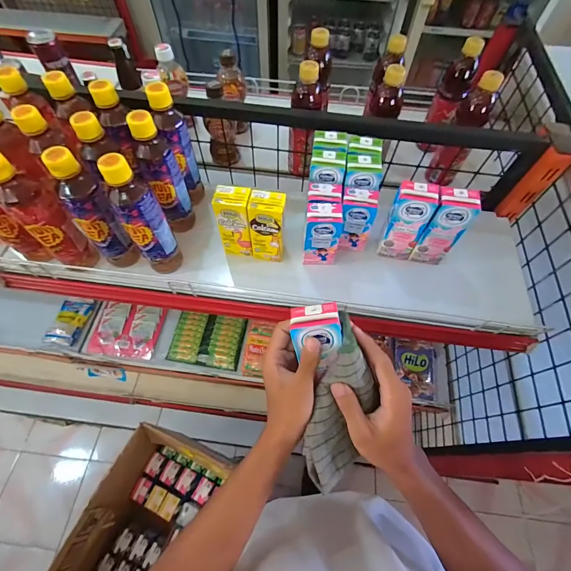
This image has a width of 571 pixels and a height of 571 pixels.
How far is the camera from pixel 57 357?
73.6cm

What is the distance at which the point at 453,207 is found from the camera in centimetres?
42.5

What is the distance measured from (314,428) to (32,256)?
1.648ft

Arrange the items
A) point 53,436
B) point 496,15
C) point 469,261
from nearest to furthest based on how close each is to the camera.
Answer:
point 469,261 → point 496,15 → point 53,436

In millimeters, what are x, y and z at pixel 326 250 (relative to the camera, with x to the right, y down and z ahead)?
(65, -55, 496)

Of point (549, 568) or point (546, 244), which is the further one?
point (549, 568)

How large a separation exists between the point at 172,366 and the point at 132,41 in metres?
2.356

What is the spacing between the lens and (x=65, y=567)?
587mm

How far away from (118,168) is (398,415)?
415mm

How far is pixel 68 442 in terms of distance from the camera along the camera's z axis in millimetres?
1513

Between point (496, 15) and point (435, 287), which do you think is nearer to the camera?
point (435, 287)

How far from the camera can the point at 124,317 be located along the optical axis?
0.794 meters

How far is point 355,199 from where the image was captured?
17.93 inches

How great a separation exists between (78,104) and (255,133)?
1.045ft

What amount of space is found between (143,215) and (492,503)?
1710mm

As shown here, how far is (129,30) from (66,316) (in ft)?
7.105

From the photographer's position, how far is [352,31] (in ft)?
4.906

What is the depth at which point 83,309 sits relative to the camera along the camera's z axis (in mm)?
788

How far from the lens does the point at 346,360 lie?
31.4cm

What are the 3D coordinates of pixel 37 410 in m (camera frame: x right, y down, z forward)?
(-1.073, 0.540, 1.356)

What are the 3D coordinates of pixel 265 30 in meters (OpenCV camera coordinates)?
(-0.085, -1.121, 1.384)

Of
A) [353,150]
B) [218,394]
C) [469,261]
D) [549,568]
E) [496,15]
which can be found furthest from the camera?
[496,15]
